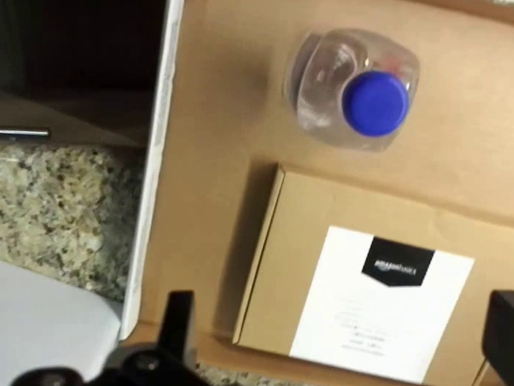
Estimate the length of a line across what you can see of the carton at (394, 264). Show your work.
True size ≈ 16.6 cm
Edge pixels: (368, 374), (410, 197)
Apparent size = sqrt((410 - 368)^2 + (374 - 197)^2) = 182 px
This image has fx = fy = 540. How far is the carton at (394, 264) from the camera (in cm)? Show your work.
Depth = focal length * true size / apparent size = 540 * 16.6 / 182 = 49.3 cm
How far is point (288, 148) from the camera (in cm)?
44.3
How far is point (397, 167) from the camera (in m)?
0.448
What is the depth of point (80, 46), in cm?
120.1
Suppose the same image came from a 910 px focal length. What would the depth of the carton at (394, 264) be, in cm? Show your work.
Depth = focal length * true size / apparent size = 910 * 16.6 / 182 = 83.0 cm
